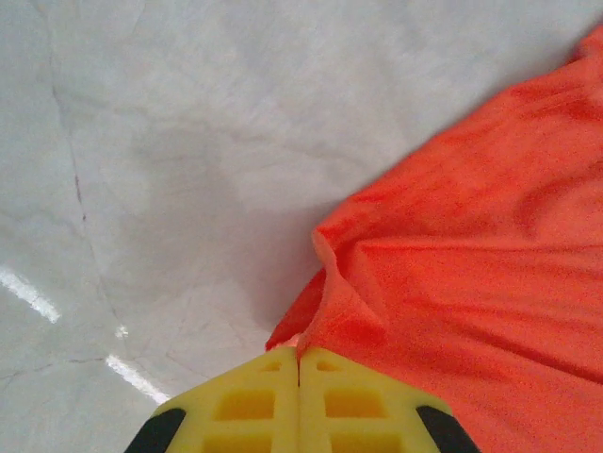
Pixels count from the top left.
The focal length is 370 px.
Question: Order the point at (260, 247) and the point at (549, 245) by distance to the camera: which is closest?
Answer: the point at (260, 247)

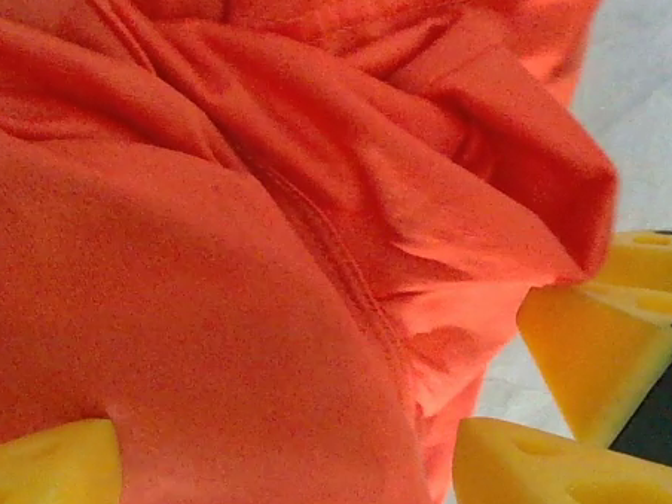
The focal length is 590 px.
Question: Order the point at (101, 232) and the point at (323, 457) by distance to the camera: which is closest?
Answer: the point at (101, 232)

